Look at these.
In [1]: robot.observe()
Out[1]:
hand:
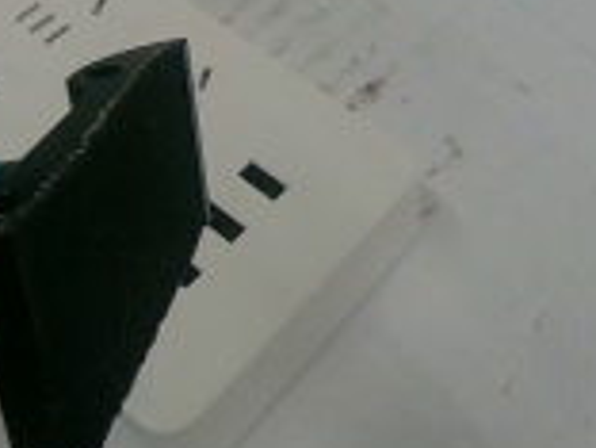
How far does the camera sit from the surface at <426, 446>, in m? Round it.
0.20 meters
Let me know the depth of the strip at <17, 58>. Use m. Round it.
0.23 meters
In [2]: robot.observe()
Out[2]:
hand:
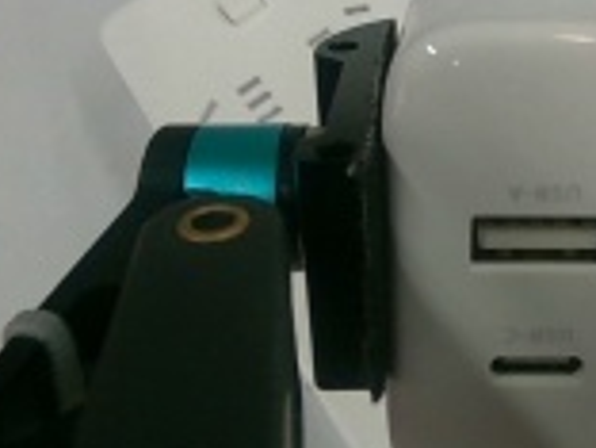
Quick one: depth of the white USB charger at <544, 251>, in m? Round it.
0.09 meters
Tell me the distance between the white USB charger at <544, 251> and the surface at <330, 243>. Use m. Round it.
0.02 meters
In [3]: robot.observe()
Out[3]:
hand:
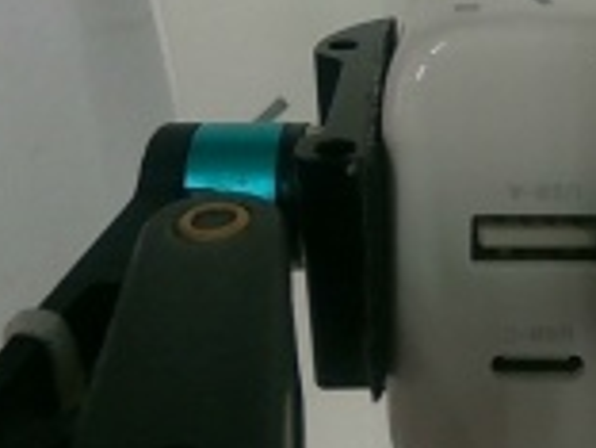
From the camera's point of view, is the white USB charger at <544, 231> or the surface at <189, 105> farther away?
the surface at <189, 105>
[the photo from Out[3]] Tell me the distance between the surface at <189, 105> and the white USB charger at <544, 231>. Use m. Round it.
0.08 meters
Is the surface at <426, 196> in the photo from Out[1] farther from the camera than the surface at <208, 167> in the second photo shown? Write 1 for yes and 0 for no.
1
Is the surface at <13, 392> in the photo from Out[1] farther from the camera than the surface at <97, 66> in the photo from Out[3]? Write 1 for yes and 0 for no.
0
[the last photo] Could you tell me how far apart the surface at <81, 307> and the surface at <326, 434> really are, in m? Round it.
0.08 meters
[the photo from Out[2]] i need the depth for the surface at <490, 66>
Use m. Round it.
0.08 meters
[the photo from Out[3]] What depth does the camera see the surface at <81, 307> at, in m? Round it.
0.08 meters
